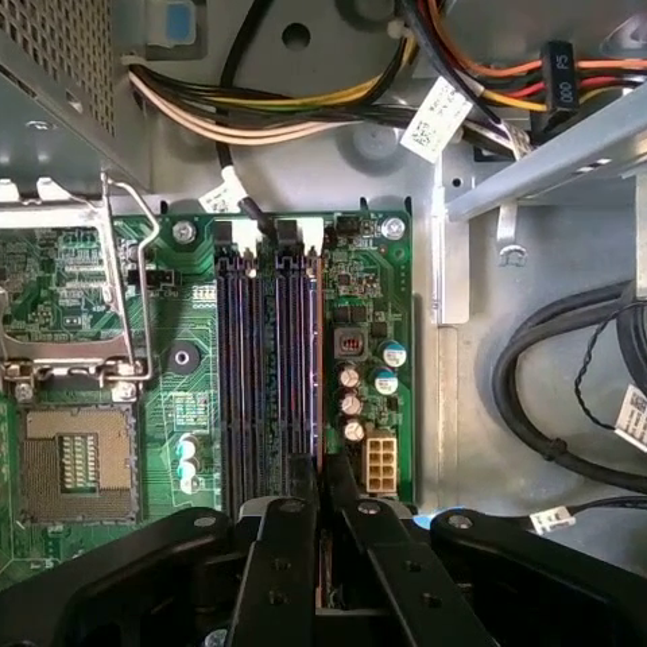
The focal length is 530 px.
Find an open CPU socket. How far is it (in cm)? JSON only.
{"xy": [80, 465], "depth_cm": 18.6}
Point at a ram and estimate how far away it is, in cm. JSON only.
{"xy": [314, 376], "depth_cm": 17.1}
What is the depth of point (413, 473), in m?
0.188
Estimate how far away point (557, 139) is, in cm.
11.2
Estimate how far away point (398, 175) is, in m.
0.193
